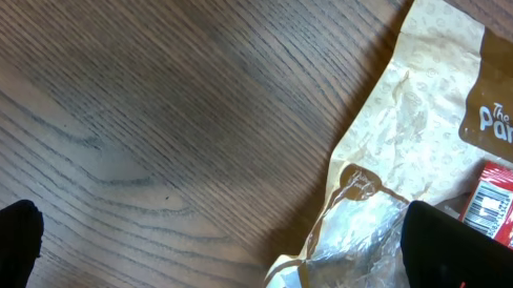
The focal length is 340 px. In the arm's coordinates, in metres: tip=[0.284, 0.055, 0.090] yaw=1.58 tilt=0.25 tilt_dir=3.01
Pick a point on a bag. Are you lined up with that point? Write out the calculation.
Bag: pixel (447, 109)
Going straight down, the gripper lands at: (207, 123)
Gap right in the picture ≈ 0.119 m
Gap up in the picture ≈ 0.014 m
Picture right, in the arm's axes = (cos(yaw), sin(yaw)) = (cos(1.58), sin(1.58)) = (-0.009, 1.000)
Picture up, in the arm's axes = (-sin(yaw), cos(yaw)) = (-1.000, -0.009)
Move = gap right × picture right + gap up × picture up = 0.119 × (-0.009, 1.000) + 0.014 × (-1.000, -0.009) = (-0.015, 0.119) m
Target = tip + move = (0.284, 0.055) + (-0.015, 0.119) = (0.269, 0.174) m
Distance to move = √((-0.015)² + 0.119²) = 0.120 m
Lined up (within 0.02 m)? 0.120 ≥ 0.02, so no
